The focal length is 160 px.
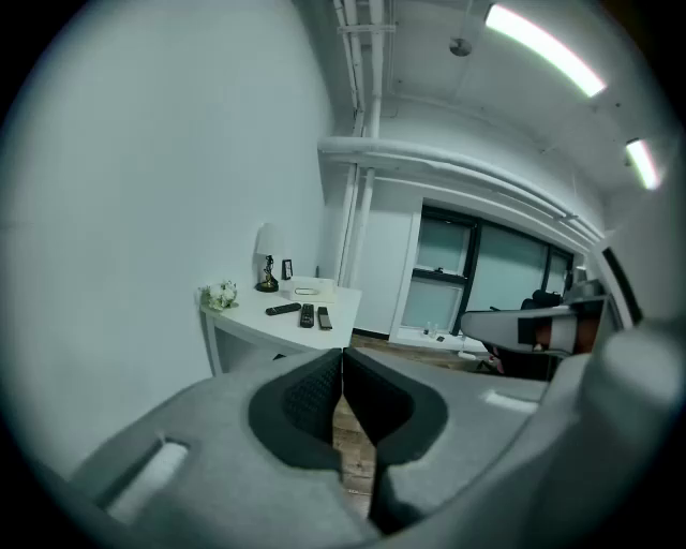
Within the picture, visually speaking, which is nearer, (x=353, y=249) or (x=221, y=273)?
(x=221, y=273)

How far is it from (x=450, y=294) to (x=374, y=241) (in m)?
1.354

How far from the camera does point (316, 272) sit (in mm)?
1990

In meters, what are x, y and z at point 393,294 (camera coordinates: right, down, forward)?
(0.621, 0.277, 1.868)

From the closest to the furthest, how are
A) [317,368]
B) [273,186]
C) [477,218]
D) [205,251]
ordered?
[317,368] → [205,251] → [273,186] → [477,218]

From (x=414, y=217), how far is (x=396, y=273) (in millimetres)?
694

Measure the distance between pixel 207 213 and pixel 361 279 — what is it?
1.616 m

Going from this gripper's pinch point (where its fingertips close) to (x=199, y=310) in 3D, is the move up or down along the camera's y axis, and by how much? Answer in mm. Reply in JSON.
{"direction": "down", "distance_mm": 108}

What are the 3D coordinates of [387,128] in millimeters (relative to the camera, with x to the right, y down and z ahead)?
(538, -1692, 1504)

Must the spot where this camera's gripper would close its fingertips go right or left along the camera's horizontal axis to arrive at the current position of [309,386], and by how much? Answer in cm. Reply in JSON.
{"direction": "left", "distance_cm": 2.4}

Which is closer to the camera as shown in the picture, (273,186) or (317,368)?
(317,368)

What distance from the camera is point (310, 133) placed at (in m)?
1.118

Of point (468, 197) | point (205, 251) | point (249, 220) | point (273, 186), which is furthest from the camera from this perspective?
point (468, 197)

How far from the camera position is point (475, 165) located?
1069 millimetres

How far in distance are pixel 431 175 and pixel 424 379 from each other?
193.0 cm

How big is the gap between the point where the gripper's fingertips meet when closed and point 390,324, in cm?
200.9

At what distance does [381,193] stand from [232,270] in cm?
169.2

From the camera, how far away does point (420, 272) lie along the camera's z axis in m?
2.027

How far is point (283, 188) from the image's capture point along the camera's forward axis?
3.242ft

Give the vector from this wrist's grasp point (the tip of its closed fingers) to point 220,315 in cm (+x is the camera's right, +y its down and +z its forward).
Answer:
(-46.0, 11.3, 39.9)

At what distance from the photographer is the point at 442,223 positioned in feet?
6.425

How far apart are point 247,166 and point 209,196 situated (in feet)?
0.877

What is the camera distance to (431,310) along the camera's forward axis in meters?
2.094

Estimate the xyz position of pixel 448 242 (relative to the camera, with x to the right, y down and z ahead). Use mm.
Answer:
(1472, -392, 1983)

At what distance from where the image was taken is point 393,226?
69.72 inches

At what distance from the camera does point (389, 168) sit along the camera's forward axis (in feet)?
4.852

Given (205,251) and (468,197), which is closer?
(205,251)
